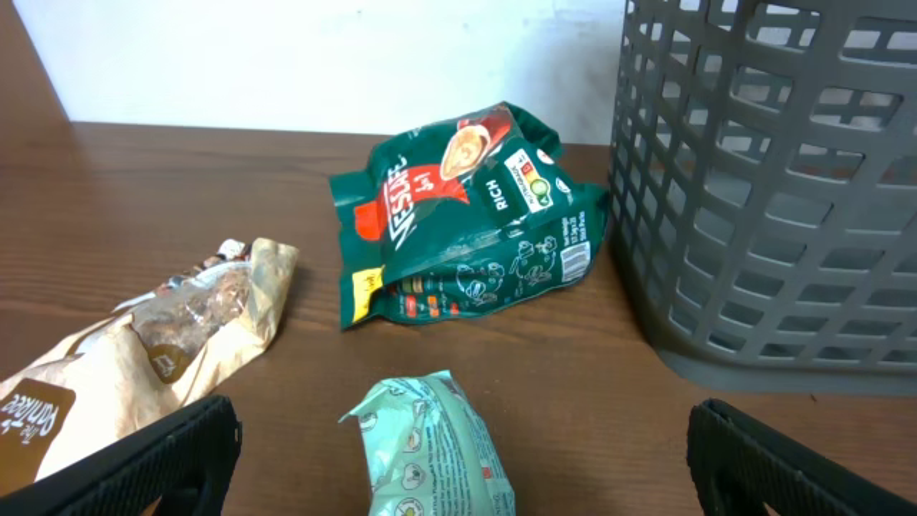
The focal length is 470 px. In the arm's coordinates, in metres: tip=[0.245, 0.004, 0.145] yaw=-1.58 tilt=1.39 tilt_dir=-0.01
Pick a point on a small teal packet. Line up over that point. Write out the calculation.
Small teal packet: pixel (437, 475)
Going straight down, the gripper lands: below the image
Offset right in the image ≈ -0.005 m
Offset up in the image ≈ 0.050 m
Image right, in the arm's axes = (cos(yaw), sin(yaw)) = (cos(-1.58), sin(-1.58)) = (-0.009, -1.000)
Image up, in the arm's axes = (-sin(yaw), cos(yaw)) = (1.000, -0.009)
Move = offset right × image right + offset up × image up = -0.005 × (-0.009, -1.000) + 0.050 × (1.000, -0.009) = (0.050, 0.005) m
New position = tip + move = (0.245, 0.004) + (0.050, 0.005) = (0.295, 0.009) m
Length of the move = √(0.050² + 0.005²) = 0.050 m
Lined up already (within 0.02 m)? 0.050 ≥ 0.02, so no
